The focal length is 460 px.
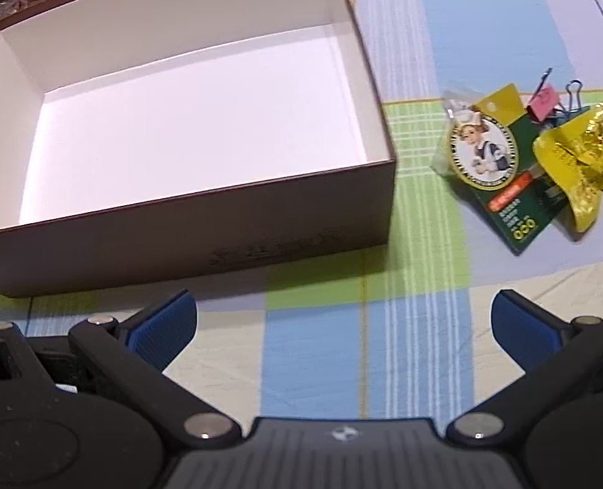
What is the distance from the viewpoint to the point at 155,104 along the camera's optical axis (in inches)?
16.44

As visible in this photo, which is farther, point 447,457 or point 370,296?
point 370,296

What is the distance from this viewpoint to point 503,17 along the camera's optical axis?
1.341ft

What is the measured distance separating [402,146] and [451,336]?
0.525 ft

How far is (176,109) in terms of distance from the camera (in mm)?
410

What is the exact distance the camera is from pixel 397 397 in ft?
0.969

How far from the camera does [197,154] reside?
38.8 cm

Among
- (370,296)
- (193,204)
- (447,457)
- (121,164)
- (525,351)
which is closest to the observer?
(447,457)

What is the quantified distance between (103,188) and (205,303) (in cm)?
15.2

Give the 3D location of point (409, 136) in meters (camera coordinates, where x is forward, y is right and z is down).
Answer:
(0.370, 0.090, -0.089)

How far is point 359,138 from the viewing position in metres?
0.372

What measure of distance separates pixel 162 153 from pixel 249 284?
149 mm

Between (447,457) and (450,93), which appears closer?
(447,457)

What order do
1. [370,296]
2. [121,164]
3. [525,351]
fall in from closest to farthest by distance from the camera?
[525,351] → [370,296] → [121,164]

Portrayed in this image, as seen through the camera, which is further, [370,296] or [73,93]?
[73,93]

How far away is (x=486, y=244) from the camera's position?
1.069 ft

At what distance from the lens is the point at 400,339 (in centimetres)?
31.0

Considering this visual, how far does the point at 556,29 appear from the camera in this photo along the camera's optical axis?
39.5 cm

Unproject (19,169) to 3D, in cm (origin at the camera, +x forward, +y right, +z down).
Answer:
(39.7, -28.5, -6.5)

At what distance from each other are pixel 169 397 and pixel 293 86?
37.0 centimetres

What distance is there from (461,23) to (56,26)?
41.3cm

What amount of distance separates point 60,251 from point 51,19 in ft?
0.802

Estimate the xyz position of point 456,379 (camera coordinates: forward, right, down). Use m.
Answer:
(0.293, 0.103, 0.094)
